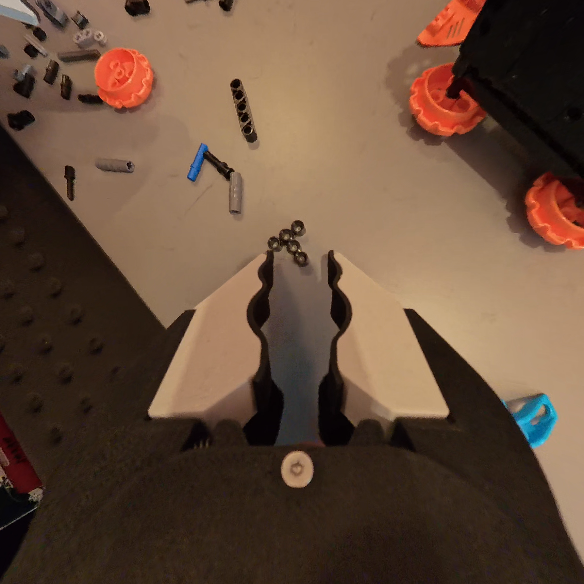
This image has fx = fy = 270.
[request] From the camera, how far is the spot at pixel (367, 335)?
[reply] 8.3 cm from the camera.
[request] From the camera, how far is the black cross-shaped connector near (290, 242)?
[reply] 15.7 cm from the camera.
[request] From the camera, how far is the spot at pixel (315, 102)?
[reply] 16.3 cm from the camera.
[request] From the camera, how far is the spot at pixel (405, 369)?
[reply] 7.3 cm from the camera.
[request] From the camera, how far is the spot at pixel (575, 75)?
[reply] 8.5 cm from the camera.
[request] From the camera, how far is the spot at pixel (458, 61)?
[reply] 11.2 cm from the camera.
